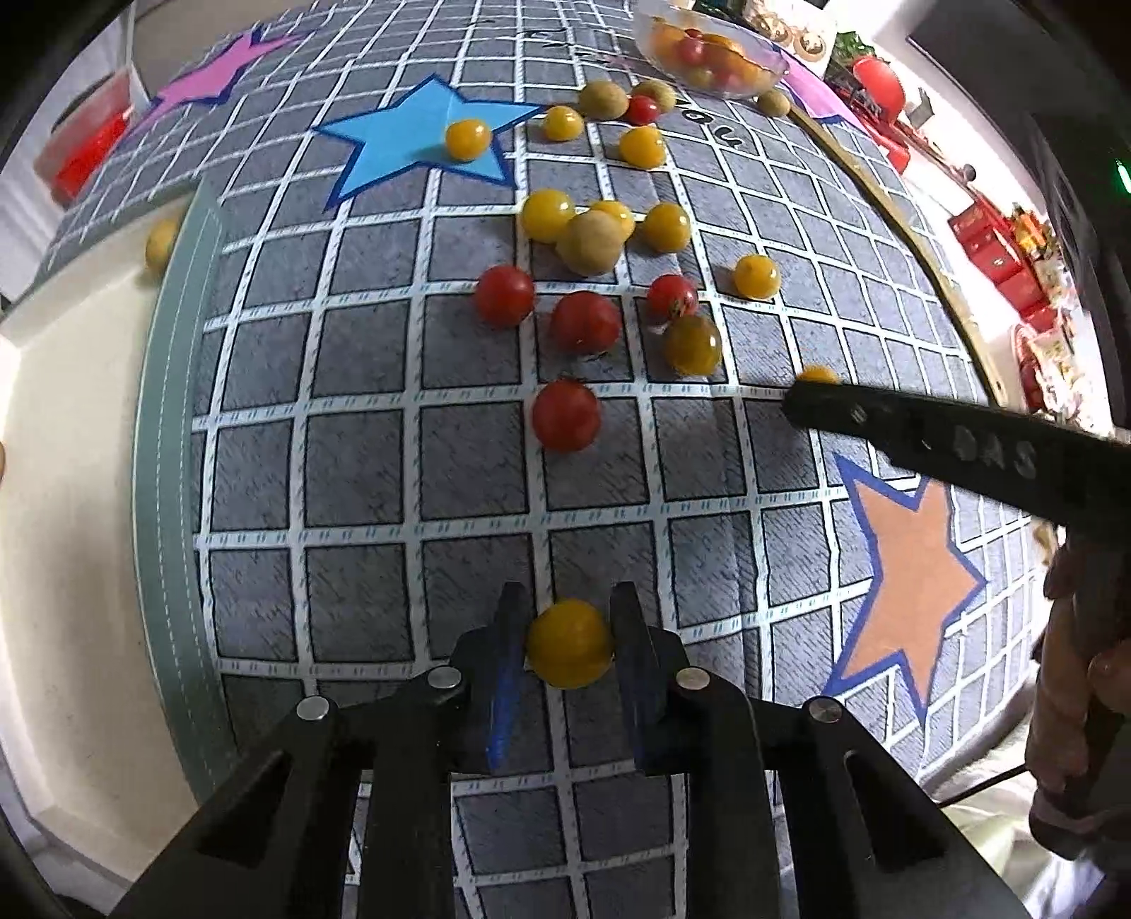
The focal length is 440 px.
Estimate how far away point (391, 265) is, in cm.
14.2
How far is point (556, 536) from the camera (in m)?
0.14
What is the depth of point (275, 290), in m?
0.13
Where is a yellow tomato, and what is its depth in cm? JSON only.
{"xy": [569, 644], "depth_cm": 11.0}
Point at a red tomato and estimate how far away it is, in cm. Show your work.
Pixel: (565, 416)
Edges: (566, 377), (566, 453)
Apparent span = 453 - 377 = 76 px
True span ≈ 2.3 cm
Depth = focal length · true span / apparent span = 440 · 2.3 / 76 = 13.3 cm
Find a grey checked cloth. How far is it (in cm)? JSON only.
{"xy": [368, 495], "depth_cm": 12.6}
